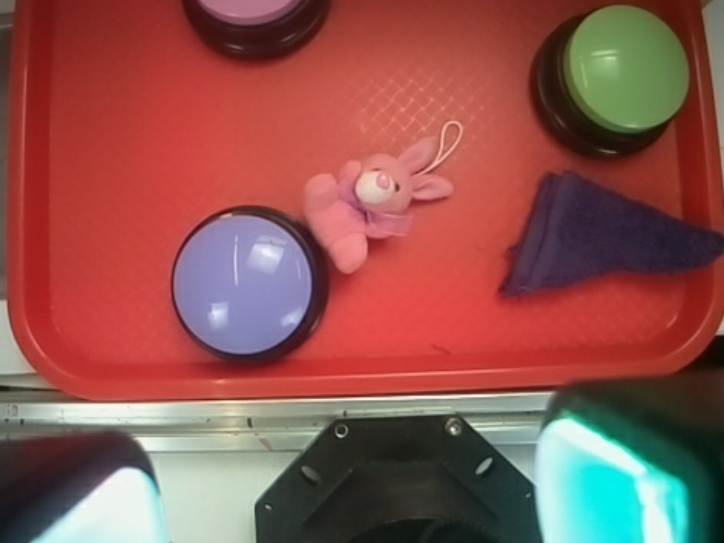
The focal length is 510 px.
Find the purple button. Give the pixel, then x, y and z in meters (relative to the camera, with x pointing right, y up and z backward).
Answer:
[244,286], at (-0.063, -0.008, -0.270)

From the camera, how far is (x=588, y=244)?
11.13 inches

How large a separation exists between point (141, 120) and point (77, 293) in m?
0.112

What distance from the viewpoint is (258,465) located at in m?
0.287

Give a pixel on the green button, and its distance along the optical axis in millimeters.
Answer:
[621,75], 273 millimeters

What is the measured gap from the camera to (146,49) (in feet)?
1.006

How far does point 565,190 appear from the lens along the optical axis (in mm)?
284

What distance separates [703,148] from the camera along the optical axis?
0.952 ft

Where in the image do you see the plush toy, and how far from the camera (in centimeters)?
(367, 198), 26.9 centimeters

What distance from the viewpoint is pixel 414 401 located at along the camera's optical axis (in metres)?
0.286

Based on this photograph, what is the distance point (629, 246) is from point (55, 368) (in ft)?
1.101

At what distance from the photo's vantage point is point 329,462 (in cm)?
27.5

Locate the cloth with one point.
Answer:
(603, 236)

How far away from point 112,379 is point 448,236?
21.2cm

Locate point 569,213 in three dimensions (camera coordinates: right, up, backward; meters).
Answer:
(0.117, 0.032, -0.283)

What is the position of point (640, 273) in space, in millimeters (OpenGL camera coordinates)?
(166, -1, -299)

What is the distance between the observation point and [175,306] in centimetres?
27.4

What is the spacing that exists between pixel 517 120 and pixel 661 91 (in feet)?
0.260
